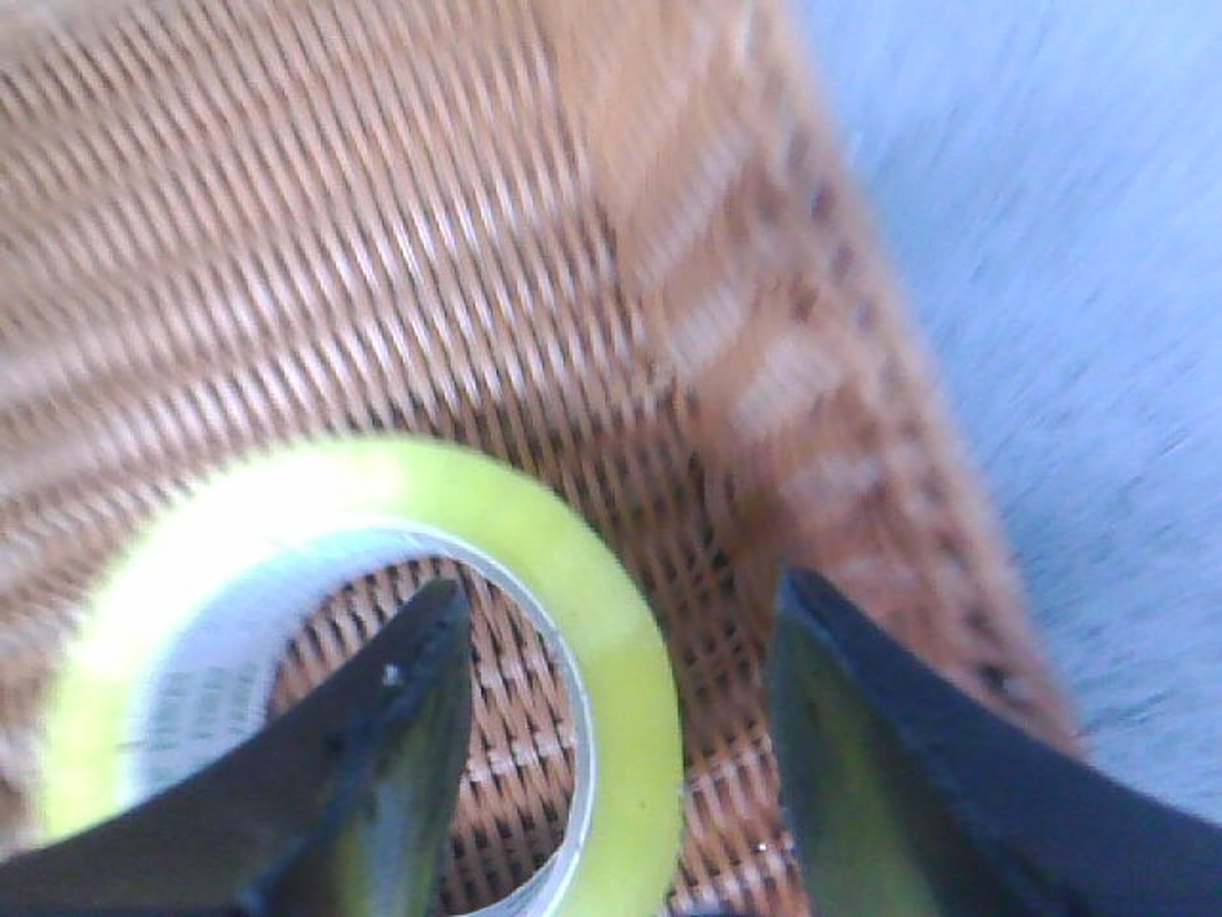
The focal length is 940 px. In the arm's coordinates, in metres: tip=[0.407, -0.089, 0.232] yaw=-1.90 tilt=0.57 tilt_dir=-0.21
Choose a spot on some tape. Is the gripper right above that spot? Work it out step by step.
Tape: at (163, 686)
Going straight down, the gripper lands at: (620, 667)
Offset right in the image ≈ -0.081 m
Offset up in the image ≈ -0.007 m
Image right, in the arm's axes = (cos(yaw), sin(yaw)) = (cos(-1.90), sin(-1.90)) = (-0.323, -0.946)
Image up, in the arm's axes = (-sin(yaw), cos(yaw)) = (0.946, -0.323)
Move = offset right * image right + offset up * image up = -0.081 * (-0.323, -0.946) + (-0.007) * (0.946, -0.323) = (0.020, 0.079) m
New position = tip + move = (0.407, -0.089) + (0.020, 0.079) = (0.427, -0.010) m
Length of the move = sqrt(0.020^2 + 0.079^2) = 0.081 m
Lined up (within 0.02 m)? 0.081 >= 0.02, so no
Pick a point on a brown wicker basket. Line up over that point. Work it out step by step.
Brown wicker basket: at (558, 237)
Going straight down, the gripper lands at: (620, 667)
Offset right in the image ≈ -0.020 m
Offset up in the image ≈ 0.099 m
Image right, in the arm's axes = (cos(yaw), sin(yaw)) = (cos(-1.90), sin(-1.90)) = (-0.323, -0.946)
Image up, in the arm's axes = (-sin(yaw), cos(yaw)) = (0.946, -0.323)
Move = offset right * image right + offset up * image up = -0.020 * (-0.323, -0.946) + 0.099 * (0.946, -0.323) = (0.100, -0.013) m
New position = tip + move = (0.407, -0.089) + (0.100, -0.013) = (0.507, -0.102) m
Length of the move = sqrt(0.100^2 + (-0.013)^2) = 0.101 m
Lined up to begin with (within 0.02 m)? 0.101 >= 0.02, so no
